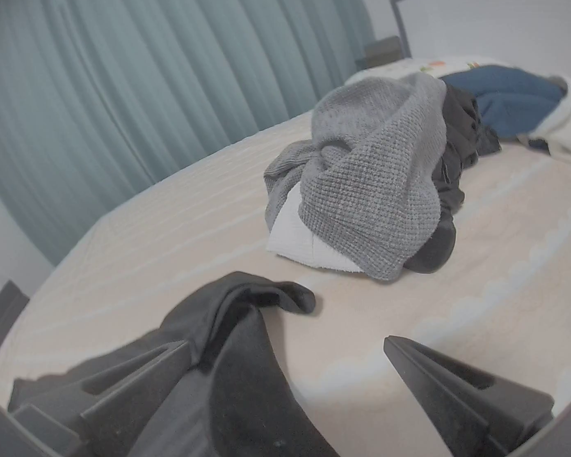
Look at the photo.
Query: Give the depth of the surface at (385, 420) relative to the camera. Use mm.
Result: 77 mm
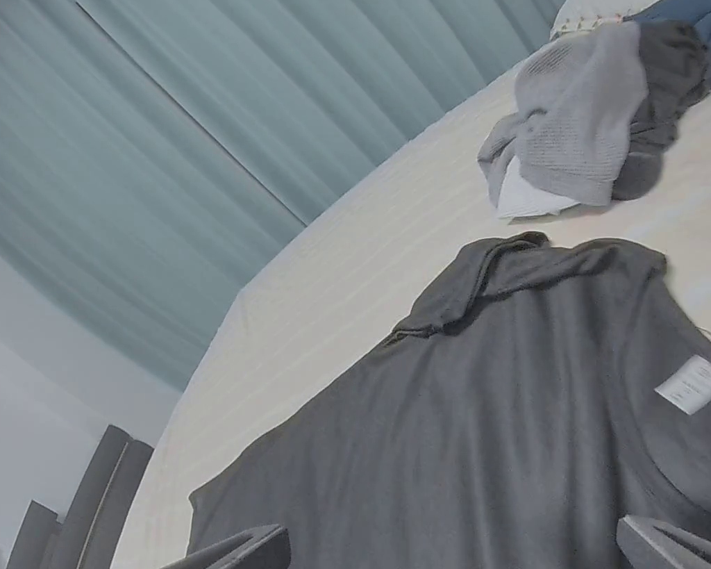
Query: Give the depth of the surface at (455, 91) relative to the camera. Use mm.
Result: 1340 mm
